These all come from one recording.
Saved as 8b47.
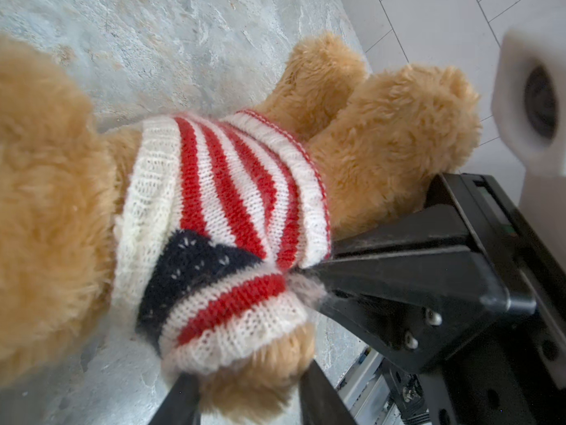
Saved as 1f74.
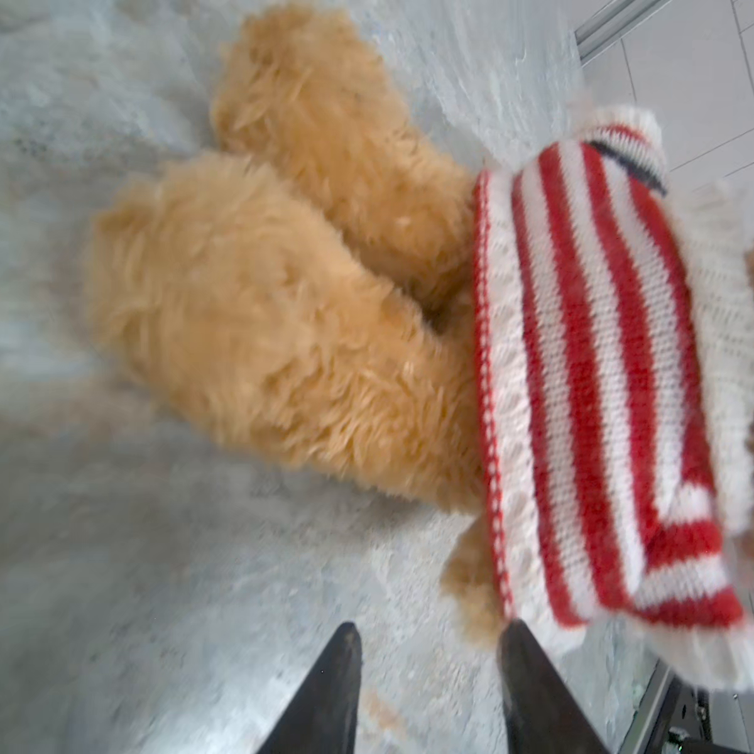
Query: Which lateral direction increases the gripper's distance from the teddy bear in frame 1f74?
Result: left
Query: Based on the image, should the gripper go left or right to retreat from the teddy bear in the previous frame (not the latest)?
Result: right
